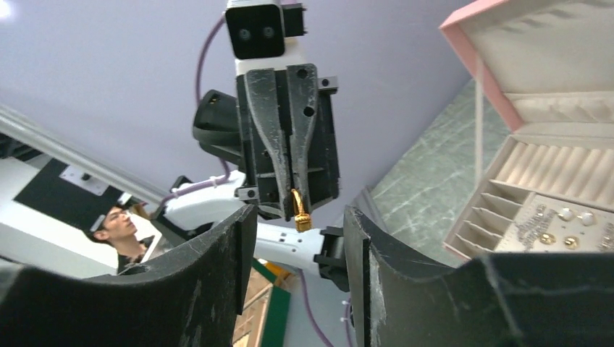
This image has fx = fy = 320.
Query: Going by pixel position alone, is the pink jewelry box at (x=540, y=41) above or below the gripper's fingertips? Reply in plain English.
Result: The pink jewelry box at (x=540, y=41) appears above the gripper's fingertips in the photo.
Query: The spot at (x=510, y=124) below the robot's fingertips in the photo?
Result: No.
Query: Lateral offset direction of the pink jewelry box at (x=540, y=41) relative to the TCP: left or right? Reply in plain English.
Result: Aligning the TCP with the pink jewelry box at (x=540, y=41) requires a shift to the right.
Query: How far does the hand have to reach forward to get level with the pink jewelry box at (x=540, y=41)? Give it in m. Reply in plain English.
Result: For the fingertips to be even with the pink jewelry box at (x=540, y=41), the arm must advance 0.202 m.
